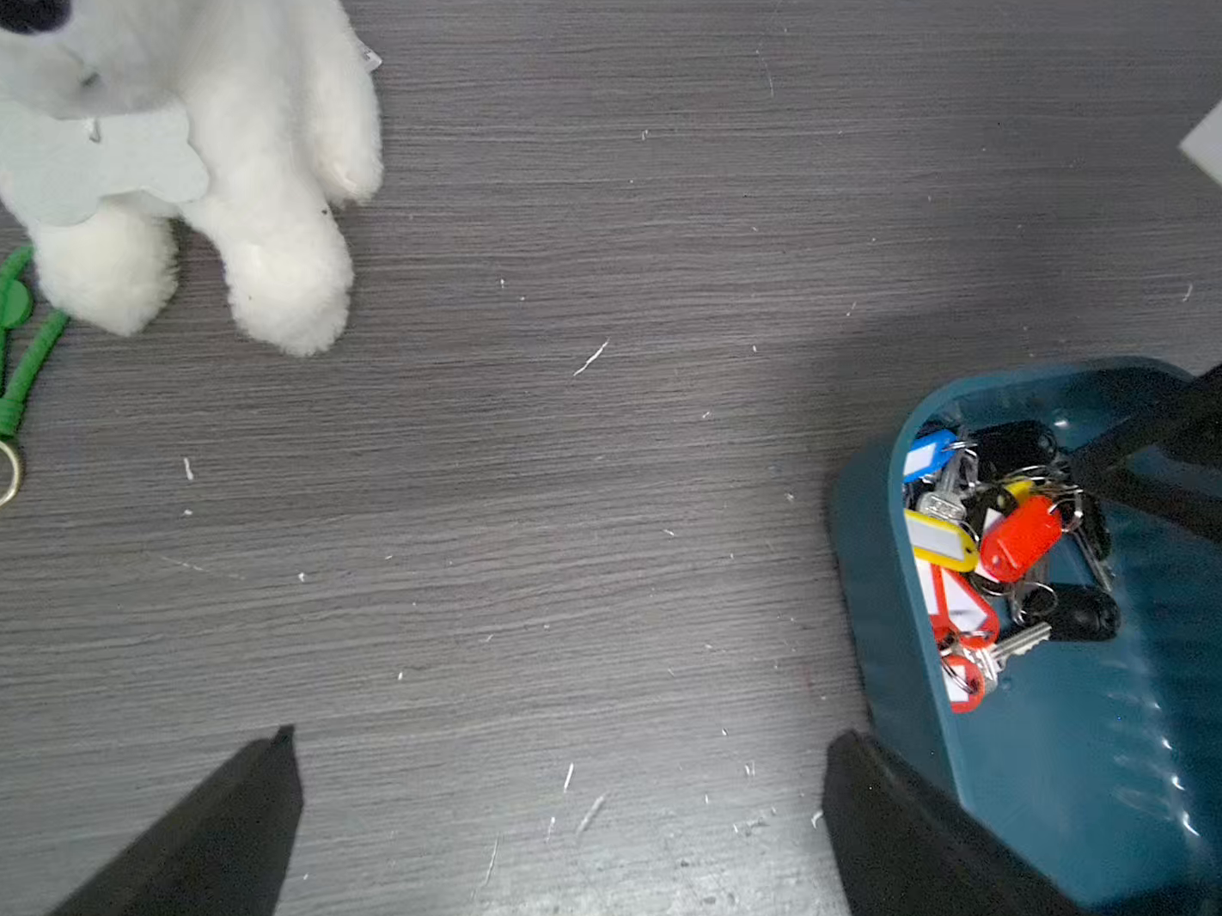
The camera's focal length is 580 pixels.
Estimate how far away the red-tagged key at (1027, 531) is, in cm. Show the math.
Real size ≈ 4.6 cm
Opposite edges: (986, 573), (1056, 503)
Size in pixels = √((1056 - 986)² + (573 - 503)²) = 99 px
Distance = focal length · real size / size in pixels = 580 · 4.6 / 99 = 26.9 cm
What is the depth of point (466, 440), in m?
0.267
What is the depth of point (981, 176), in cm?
32.6
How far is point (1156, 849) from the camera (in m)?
0.252
